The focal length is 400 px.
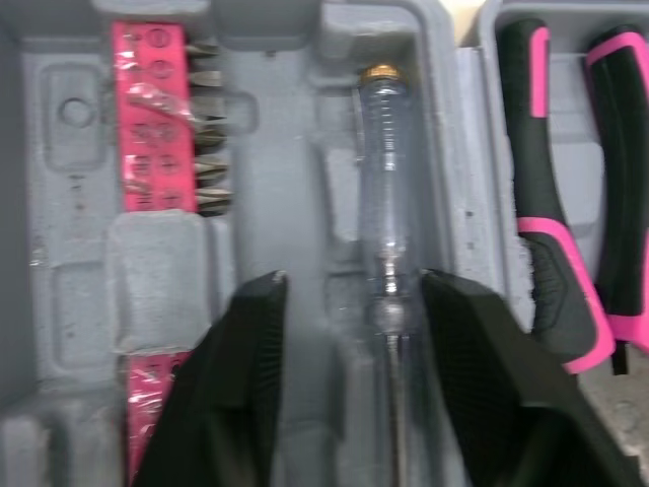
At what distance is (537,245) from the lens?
106mm

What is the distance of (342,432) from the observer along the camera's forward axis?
95 mm

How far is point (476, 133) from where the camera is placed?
10.3 cm

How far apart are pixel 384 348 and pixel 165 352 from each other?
2.05 inches

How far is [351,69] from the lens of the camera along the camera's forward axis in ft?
0.361

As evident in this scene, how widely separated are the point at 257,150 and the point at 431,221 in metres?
0.051

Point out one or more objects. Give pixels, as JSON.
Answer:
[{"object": "clear screwdriver", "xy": [384, 202]}]

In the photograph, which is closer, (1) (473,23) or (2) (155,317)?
(2) (155,317)

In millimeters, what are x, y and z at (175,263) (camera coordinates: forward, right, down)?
(89, -34, 4)

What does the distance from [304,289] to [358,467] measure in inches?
1.78

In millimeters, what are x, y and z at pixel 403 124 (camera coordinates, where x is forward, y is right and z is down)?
(104, 20, -32)

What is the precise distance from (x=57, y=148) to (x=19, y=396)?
60 millimetres

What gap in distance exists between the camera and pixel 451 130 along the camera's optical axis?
10.1 cm

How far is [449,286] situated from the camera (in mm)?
81

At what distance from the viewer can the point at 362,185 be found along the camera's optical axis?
105 mm

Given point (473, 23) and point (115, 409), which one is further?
point (473, 23)

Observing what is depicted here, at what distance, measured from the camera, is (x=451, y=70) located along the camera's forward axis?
0.102 meters
